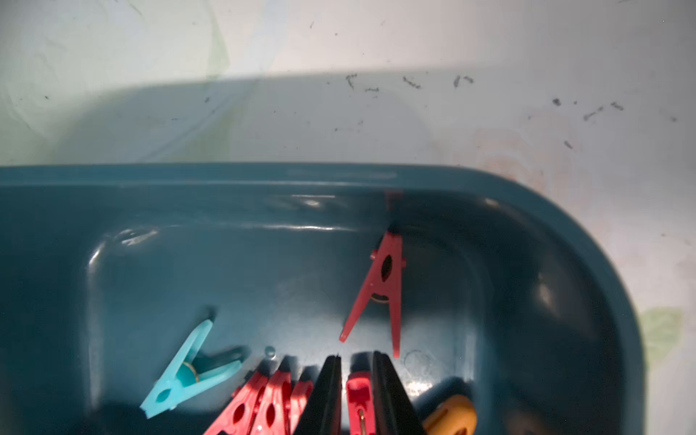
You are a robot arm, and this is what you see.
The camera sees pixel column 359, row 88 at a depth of 13.1 centimeters.
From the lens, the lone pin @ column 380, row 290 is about 12.7 centimeters away.
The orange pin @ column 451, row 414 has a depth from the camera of 11.7 centimeters.
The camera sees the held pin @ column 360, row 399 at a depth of 12.5 centimeters.
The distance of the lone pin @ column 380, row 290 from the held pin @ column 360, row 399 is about 5.2 centimeters.
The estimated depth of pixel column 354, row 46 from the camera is 13.1 centimeters.
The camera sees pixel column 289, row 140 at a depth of 13.6 centimeters.
